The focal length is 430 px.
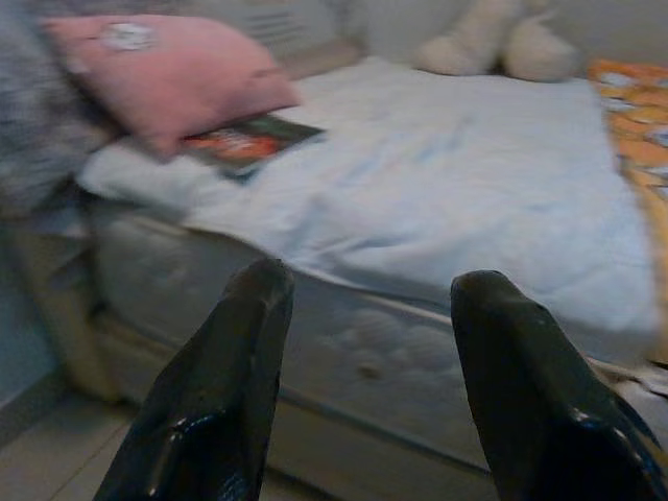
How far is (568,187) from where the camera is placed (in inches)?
23.36

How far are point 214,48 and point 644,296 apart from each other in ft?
2.555

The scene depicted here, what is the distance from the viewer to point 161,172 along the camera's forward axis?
640mm

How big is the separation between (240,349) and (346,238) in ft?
1.552

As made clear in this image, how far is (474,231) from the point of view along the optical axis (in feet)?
1.686

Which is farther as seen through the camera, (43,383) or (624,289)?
(43,383)

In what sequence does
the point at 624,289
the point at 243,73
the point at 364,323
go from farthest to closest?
the point at 243,73 → the point at 364,323 → the point at 624,289

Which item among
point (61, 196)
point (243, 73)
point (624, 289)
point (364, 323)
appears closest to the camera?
point (624, 289)

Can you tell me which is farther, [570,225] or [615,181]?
[615,181]

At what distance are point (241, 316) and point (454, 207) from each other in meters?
0.512

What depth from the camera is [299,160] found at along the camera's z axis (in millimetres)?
658

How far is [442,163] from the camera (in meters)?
0.669

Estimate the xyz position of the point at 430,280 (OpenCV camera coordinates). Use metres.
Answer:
(0.110, 0.033, 0.499)

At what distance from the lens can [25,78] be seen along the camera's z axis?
58.6cm

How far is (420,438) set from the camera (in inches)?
23.03

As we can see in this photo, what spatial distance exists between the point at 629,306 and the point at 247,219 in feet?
1.474

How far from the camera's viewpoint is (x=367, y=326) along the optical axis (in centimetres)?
53.7

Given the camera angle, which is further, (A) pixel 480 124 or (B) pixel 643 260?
(A) pixel 480 124

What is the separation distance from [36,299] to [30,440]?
0.310 meters

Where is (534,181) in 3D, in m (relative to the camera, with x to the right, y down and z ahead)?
(0.288, -0.103, 0.615)

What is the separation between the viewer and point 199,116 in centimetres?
70.8

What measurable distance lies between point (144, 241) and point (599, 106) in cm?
103.9

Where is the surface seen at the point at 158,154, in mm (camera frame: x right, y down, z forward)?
(-278, -152, 661)
